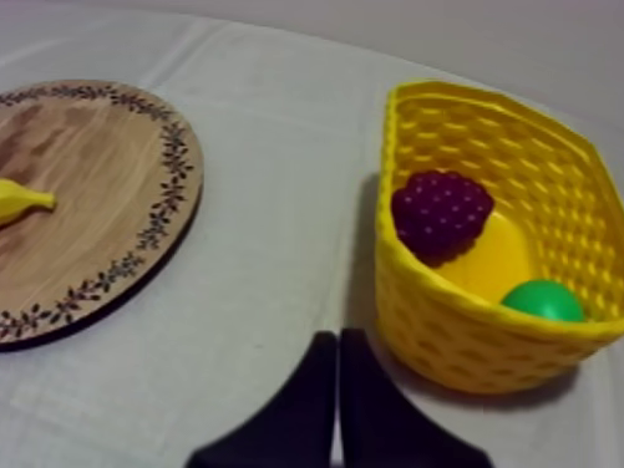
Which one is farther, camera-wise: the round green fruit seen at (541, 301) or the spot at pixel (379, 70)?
the spot at pixel (379, 70)

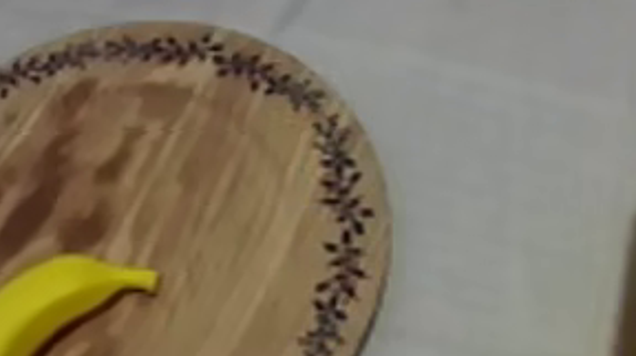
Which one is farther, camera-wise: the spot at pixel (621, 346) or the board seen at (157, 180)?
the board seen at (157, 180)

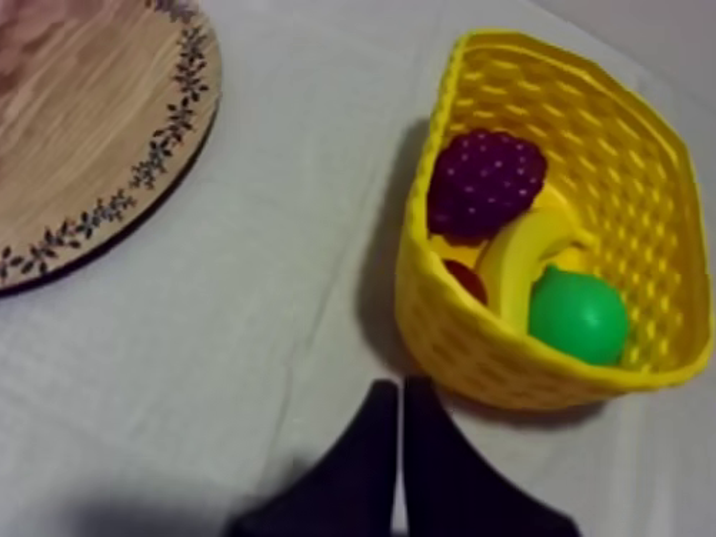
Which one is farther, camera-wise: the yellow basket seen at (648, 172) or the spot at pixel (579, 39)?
the spot at pixel (579, 39)

